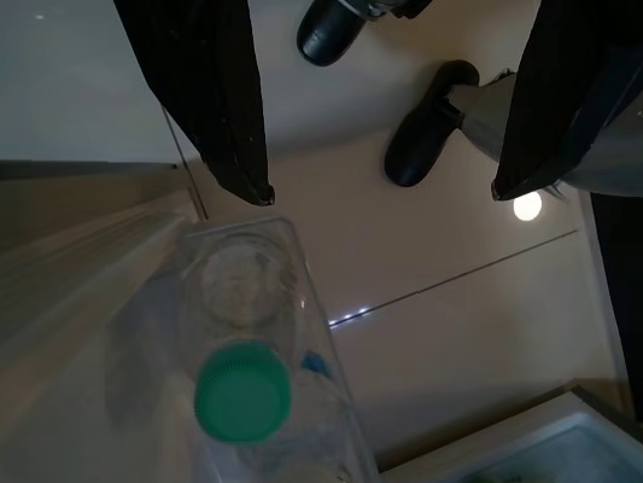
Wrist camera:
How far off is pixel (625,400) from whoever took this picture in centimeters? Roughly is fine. 72
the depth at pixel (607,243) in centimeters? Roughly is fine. 69
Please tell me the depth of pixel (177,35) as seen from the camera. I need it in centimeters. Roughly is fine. 7
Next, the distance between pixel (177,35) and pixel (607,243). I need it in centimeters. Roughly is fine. 77
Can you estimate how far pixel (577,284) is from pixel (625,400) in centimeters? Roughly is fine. 21
